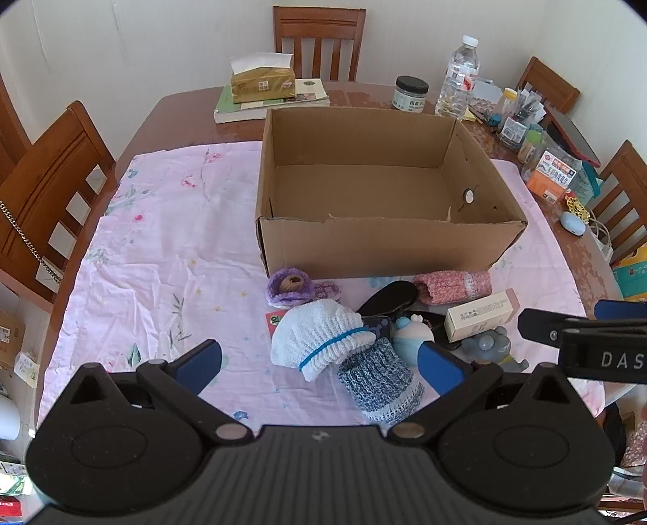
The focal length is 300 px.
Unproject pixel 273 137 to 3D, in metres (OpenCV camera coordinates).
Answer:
(-0.068, -0.194, 0.402)

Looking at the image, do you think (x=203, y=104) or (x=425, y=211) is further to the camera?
(x=203, y=104)

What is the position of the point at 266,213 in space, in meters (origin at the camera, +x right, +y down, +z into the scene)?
(-0.055, -0.061, 0.305)

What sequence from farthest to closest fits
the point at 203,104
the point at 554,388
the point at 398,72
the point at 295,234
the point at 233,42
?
the point at 398,72 > the point at 233,42 > the point at 203,104 > the point at 295,234 > the point at 554,388

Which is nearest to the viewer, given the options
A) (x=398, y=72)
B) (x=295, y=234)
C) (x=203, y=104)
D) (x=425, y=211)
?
(x=295, y=234)

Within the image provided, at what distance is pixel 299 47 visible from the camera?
3.361 feet

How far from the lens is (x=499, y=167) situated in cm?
49.4

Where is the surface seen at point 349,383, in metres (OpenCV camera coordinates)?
(0.024, 0.094, 0.243)

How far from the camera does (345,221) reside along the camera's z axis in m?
0.255

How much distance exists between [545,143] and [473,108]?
0.319 metres

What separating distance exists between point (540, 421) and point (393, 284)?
0.924 feet

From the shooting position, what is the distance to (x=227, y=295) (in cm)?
32.9

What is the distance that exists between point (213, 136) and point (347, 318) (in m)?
0.445

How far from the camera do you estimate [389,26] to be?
3.199 feet

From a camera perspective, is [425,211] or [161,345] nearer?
[161,345]

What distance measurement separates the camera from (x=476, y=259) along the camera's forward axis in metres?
0.324

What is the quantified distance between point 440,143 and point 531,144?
273 mm

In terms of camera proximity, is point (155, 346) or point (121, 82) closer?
point (155, 346)

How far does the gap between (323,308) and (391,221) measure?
9.6cm

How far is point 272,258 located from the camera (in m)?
0.303

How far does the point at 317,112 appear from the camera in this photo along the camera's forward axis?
0.374 m

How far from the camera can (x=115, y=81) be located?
102.1 cm

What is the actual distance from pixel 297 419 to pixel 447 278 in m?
0.204
